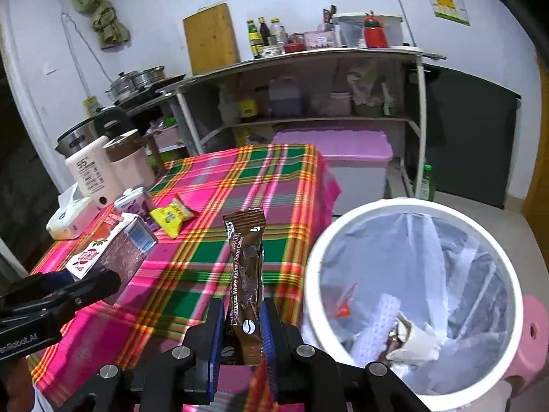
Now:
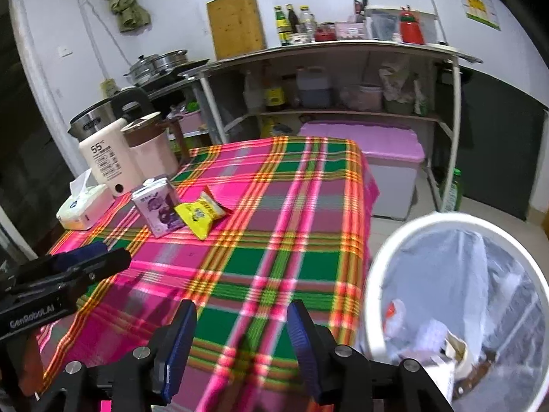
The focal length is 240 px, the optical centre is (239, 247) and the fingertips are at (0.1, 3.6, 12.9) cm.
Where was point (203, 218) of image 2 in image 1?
[174, 219]
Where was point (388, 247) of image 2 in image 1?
[329, 232]
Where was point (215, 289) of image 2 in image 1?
[183, 276]
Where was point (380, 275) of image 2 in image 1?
[320, 255]
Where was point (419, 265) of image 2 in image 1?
[368, 248]
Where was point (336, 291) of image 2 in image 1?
[282, 270]
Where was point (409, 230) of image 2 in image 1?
[353, 215]
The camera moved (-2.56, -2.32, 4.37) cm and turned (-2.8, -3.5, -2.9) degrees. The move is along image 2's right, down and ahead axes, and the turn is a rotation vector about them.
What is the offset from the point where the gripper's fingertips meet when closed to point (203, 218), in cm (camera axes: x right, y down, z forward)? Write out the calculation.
In image 1: (174, 219)
Lens distortion: small
Without the rotation = (174, 219) rotated by (2.8, 3.5, 2.9) degrees = (191, 205)
Shift in y = 205 − 218 = -13 px
Pixels from centre = 205 − 247 = -42 px
Depth = (focal length × move down − pixels from centre × move ahead) ÷ shift = (240 × (-2.32) − (-42) × 4.37) ÷ (-13) = (-556.8 − (-183.54)) ÷ (-13) = -373.26 ÷ (-13) = 28.7 cm
Right of the camera = (x − centre x) × depth ÷ focal length = (203 − 239) × 28.7 ÷ 240 = -4.3 cm
Down from the camera = (y − centre y) × depth ÷ focal length = (218 − 247) × 28.7 ÷ 240 = -3.5 cm
Offset = (right, down, depth) − fingertips = (-4.3, -3.5, 28.7) − (0.1, 3.6, 12.9) = (-4.4, -7.1, 15.8) cm
Would the fingertips close on that exact spot? no
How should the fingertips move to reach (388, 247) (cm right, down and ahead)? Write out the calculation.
In image 1: (329, 232)
Lens distortion: too large to triangulate
Estimated depth ≈ 19.0 cm
Right of the camera ≈ 13.7 cm
Down from the camera ≈ 0.0 cm
Offset = (right, down, depth) − fingertips = (13.7, 0.0, 19.0) − (0.1, 3.6, 12.9) = (13.6, -3.6, 6.1) cm
Would the fingertips close on that exact spot? no
